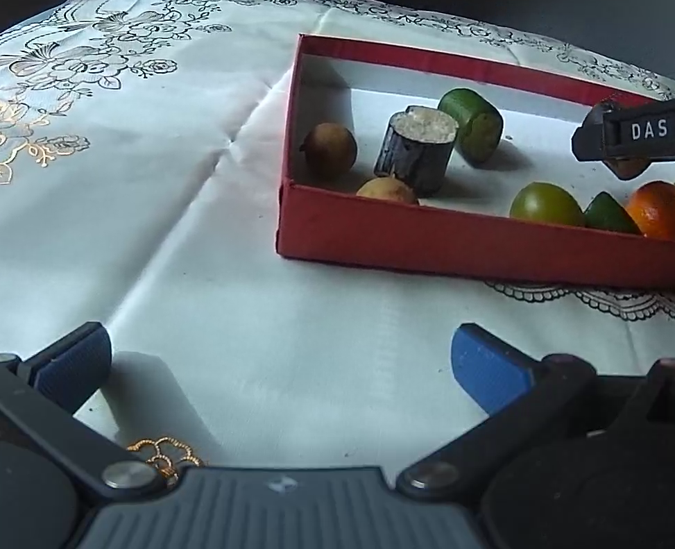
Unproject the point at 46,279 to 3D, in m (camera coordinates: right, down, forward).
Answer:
(-0.107, 0.005, 0.171)

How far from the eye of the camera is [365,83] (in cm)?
33.3

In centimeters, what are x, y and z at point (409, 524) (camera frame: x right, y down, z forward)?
(0.9, 3.1, 5.8)

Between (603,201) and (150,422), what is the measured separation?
20.7cm

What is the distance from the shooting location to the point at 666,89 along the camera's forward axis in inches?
20.82

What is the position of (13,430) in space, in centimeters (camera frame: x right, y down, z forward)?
(-5.2, 2.8, 7.1)

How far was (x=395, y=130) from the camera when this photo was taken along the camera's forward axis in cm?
23.2

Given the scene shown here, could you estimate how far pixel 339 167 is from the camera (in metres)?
0.236

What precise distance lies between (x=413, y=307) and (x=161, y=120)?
17.9 cm

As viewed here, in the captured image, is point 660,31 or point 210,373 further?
point 660,31

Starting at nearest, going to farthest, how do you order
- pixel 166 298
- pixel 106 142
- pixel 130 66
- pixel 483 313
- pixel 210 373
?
1. pixel 210 373
2. pixel 166 298
3. pixel 483 313
4. pixel 106 142
5. pixel 130 66

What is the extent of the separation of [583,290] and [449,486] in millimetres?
182

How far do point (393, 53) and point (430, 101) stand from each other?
4.1 centimetres

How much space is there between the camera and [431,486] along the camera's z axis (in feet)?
0.209

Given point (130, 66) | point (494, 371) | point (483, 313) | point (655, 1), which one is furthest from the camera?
point (655, 1)

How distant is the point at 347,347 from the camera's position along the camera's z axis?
0.575 ft

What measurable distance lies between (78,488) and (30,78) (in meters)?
0.335

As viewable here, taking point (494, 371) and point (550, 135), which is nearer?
point (494, 371)

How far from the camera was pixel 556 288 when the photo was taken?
0.215 metres

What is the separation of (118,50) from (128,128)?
142mm

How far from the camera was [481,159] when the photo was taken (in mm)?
276

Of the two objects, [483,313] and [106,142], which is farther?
[106,142]

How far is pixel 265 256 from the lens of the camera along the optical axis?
0.669 feet
